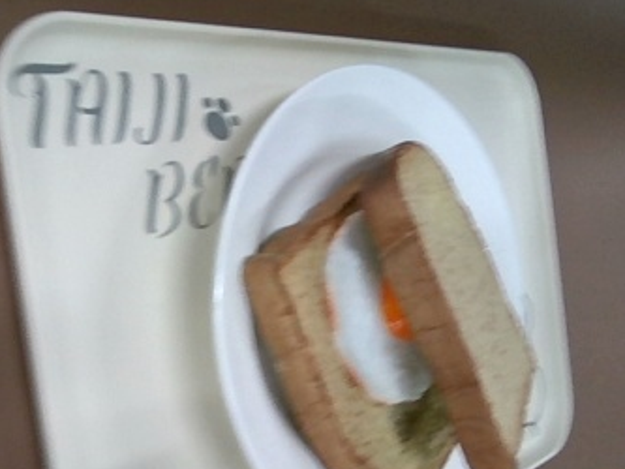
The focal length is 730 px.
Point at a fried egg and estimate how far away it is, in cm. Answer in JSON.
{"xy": [387, 366], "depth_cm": 33.1}
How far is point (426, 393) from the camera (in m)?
0.353
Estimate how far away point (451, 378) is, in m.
0.319
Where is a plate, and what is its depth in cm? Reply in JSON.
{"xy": [329, 128], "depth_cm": 34.9}
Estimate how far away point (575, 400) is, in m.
0.521
